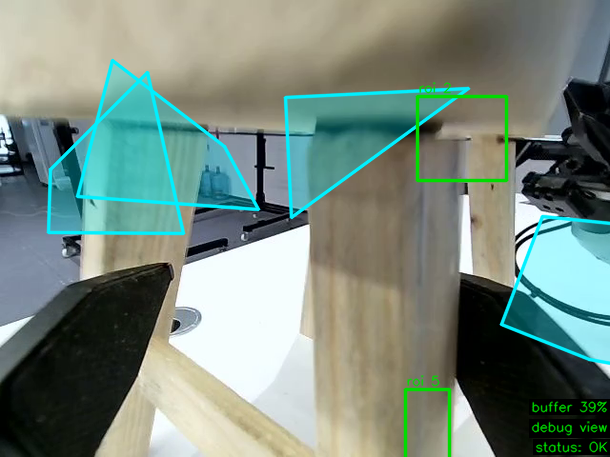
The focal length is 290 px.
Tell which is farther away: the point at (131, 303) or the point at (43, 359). The point at (131, 303)
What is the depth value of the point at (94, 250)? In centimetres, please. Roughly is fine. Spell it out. Eleven centimetres
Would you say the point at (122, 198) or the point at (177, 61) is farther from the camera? The point at (122, 198)
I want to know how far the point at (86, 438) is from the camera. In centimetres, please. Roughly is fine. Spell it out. Six centimetres
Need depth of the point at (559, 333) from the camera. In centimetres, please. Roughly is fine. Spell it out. Six centimetres
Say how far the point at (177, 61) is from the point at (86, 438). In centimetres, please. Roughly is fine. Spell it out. Eight centimetres
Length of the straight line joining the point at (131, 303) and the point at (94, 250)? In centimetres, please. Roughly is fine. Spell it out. Four centimetres
